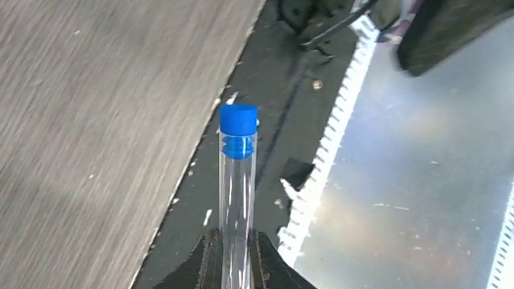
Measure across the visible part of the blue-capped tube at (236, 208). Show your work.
True span ≈ 1.2 cm
Opposite edges: (219, 208), (253, 208)
Span in the image = 253 - 219 = 34 px
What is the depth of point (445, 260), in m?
0.466
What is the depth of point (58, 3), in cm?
24.0
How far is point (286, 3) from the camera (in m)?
0.327
